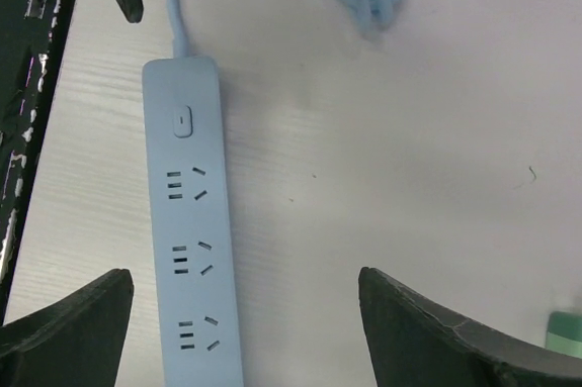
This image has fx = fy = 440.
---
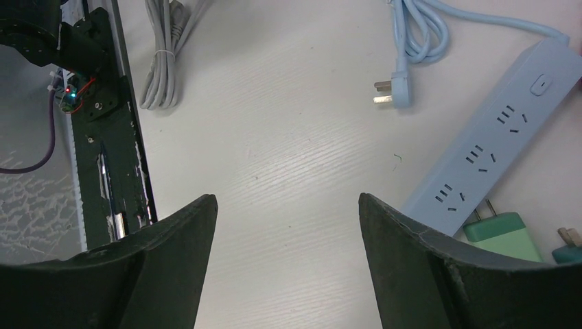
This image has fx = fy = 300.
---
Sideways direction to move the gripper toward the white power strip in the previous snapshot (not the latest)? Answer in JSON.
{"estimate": "left"}
